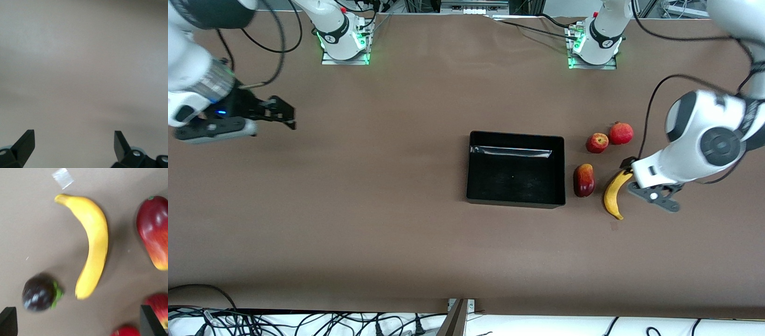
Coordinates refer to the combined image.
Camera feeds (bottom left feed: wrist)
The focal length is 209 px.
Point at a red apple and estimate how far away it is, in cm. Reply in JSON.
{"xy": [166, 310], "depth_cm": 33.9}
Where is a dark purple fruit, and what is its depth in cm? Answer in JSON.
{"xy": [38, 292], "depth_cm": 35.2}
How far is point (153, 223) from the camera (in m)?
0.304
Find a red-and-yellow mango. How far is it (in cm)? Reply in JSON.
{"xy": [161, 232], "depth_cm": 30.4}
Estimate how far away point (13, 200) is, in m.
0.358
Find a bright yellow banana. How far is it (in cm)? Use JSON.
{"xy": [92, 243], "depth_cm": 34.0}
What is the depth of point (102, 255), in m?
0.346
